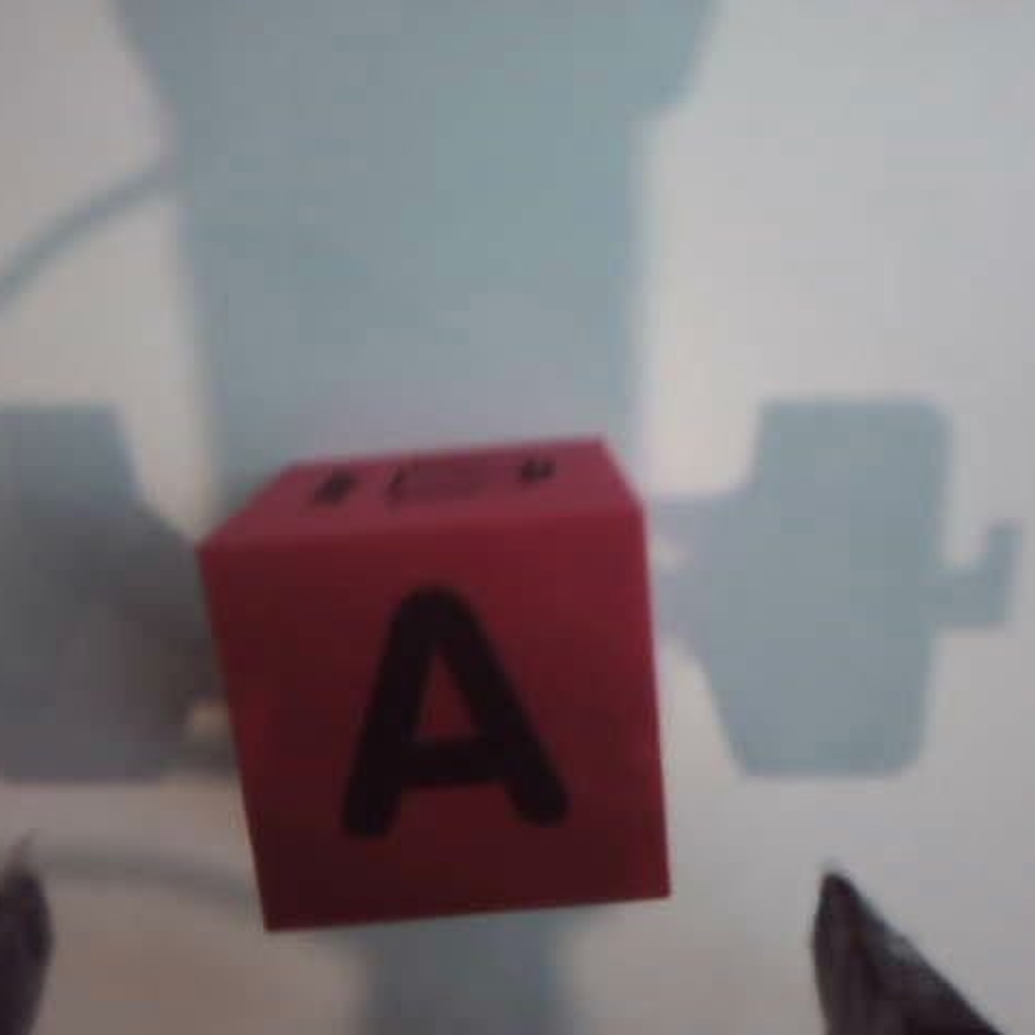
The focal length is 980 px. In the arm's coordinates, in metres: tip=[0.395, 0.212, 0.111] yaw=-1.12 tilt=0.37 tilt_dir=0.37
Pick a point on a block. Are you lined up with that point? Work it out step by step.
Block: pixel (430, 615)
Where the gripper would land: (437, 806)
Error right in the image: about 0.000 m
Error up in the image: about 0.023 m
Image right, in the arm's axes = (cos(yaw), sin(yaw)) = (cos(-1.12), sin(-1.12)) = (0.436, -0.900)
Image up, in the arm's axes = (-sin(yaw), cos(yaw)) = (0.900, 0.436)
Move = error right * image right + error up * image up = 0.000 * (0.436, -0.900) + 0.023 * (0.900, 0.436) = (0.021, 0.010) m
Goal = tip + move = (0.395, 0.212) + (0.021, 0.010) = (0.416, 0.222) m
Distance to move = sqrt(0.021^2 + 0.010^2) = 0.023 m
Lined up (within 0.02 m)? 0.023 >= 0.02, so no
